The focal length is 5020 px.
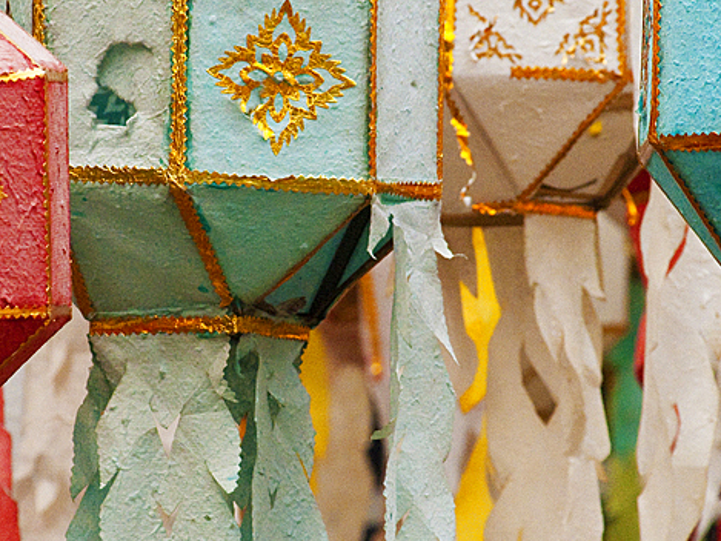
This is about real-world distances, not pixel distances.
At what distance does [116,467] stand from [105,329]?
0.35 metres

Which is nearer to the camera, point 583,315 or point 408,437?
point 408,437

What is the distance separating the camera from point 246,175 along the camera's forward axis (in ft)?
34.2

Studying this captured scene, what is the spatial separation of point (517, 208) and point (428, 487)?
2.18 metres

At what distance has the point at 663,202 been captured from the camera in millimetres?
13097

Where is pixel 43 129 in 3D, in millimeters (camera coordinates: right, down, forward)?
(-590, -262, 9334)

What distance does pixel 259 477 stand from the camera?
10.9 meters

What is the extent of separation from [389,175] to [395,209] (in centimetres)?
10

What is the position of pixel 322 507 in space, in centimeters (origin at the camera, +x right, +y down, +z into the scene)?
(-11, 68, 1439)

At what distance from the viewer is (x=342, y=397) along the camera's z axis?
14.5 m

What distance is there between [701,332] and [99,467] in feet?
8.65

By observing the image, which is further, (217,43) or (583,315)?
(583,315)

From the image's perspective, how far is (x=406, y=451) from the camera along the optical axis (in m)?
10.7

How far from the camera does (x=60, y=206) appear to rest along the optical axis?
9.47 meters

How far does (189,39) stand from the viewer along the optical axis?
10.4 m

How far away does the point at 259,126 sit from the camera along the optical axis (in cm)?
1044

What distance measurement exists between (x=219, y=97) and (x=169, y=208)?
263 millimetres

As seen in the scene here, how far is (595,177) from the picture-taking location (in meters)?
12.7

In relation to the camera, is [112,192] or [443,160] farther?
[443,160]

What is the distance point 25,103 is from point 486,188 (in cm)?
350

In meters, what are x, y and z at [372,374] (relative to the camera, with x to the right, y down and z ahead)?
(0.04, 0.30, 14.71)
